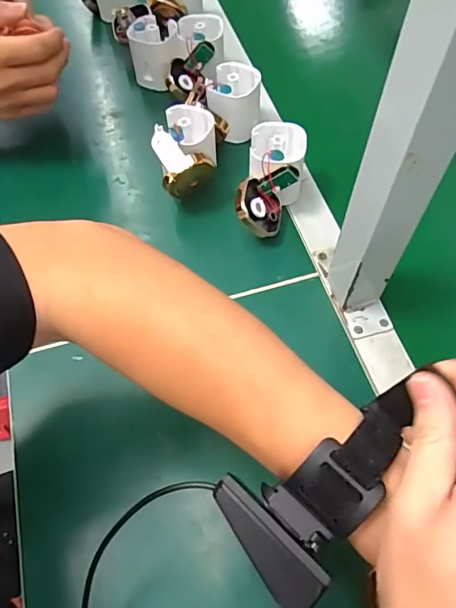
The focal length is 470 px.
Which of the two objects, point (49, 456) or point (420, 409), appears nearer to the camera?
point (420, 409)

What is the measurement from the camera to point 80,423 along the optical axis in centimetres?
38.7

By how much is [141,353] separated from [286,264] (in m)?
0.257

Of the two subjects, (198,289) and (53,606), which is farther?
(53,606)

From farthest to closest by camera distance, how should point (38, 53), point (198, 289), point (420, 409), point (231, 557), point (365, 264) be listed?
point (38, 53) > point (365, 264) > point (231, 557) > point (198, 289) > point (420, 409)

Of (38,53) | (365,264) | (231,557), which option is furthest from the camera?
(38,53)

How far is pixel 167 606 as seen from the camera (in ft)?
1.064

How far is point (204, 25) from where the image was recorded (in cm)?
55.4

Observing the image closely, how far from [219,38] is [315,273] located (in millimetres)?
317

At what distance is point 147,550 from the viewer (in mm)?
342

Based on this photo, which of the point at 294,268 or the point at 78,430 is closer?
the point at 78,430

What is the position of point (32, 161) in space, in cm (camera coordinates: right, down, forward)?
(-24.0, -17.4, 57.5)

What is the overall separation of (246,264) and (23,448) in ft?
0.849

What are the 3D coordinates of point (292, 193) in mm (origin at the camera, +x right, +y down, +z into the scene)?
(68, -116, 491)

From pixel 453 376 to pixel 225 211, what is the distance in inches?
13.48

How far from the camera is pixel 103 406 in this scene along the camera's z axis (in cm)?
39.0

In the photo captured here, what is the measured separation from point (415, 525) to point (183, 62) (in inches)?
21.86

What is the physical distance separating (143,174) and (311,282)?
221 millimetres

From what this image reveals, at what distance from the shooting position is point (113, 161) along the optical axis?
54.3 cm

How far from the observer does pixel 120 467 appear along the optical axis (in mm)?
389

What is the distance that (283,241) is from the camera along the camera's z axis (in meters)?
0.471

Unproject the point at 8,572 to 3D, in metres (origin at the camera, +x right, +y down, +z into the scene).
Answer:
(-0.187, 0.229, 0.399)

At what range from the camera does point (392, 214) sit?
32.1 centimetres
